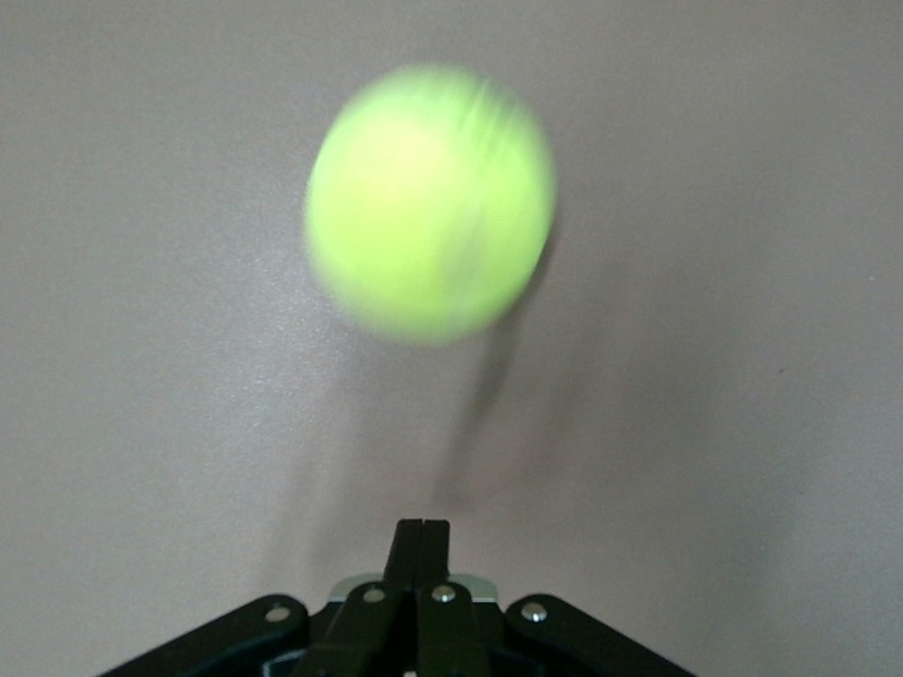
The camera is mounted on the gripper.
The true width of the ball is 77 millimetres.
